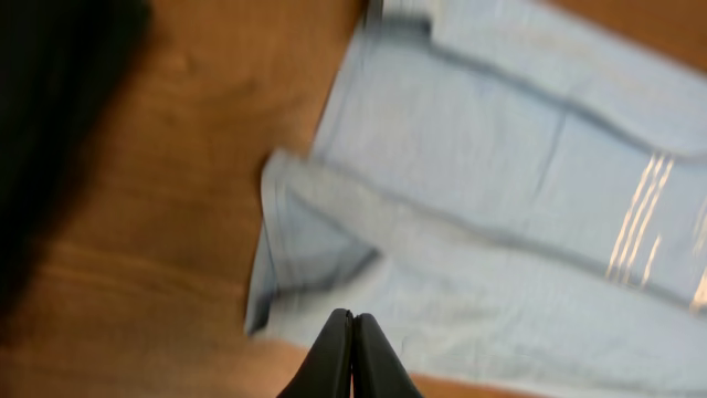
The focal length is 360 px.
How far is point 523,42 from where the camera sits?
0.24 m

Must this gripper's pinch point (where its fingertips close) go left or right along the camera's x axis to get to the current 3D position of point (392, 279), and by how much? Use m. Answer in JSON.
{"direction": "right", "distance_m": 0.026}

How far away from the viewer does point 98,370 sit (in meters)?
0.21

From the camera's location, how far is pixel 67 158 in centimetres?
19.8

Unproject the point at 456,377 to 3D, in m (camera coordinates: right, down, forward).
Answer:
(0.073, 0.127, 0.255)

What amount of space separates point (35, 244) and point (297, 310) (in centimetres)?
15.2

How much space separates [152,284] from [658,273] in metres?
0.37

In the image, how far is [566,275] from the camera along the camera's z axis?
267 mm

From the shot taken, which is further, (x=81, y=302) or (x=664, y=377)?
(x=664, y=377)

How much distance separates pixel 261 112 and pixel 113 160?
88mm

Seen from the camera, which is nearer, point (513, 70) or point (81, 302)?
point (81, 302)

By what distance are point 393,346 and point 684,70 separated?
0.994 ft

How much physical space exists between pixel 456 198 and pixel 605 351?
179 millimetres

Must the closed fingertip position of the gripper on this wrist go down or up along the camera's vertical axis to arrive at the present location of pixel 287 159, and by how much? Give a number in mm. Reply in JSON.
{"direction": "up", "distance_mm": 58}

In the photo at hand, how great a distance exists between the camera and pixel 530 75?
24.8cm

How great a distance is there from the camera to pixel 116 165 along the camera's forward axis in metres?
0.20

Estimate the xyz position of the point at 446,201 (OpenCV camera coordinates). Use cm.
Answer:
(6.2, 0.1, 24.4)

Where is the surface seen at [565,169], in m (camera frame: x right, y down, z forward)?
(0.153, -0.022, 0.259)

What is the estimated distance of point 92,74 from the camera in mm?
197

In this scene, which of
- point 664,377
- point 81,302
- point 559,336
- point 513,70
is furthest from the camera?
point 664,377

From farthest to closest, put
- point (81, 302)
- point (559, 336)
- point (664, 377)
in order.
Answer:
point (664, 377) → point (559, 336) → point (81, 302)

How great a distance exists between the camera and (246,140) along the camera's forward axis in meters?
0.22

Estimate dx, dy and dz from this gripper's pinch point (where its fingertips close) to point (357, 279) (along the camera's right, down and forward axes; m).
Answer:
(0.003, 0.018, 0.141)

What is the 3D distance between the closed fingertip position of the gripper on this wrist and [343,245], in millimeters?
137

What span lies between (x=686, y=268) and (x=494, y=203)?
0.600 feet

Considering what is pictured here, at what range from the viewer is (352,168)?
0.754 ft

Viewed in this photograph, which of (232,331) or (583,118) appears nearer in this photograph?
(232,331)
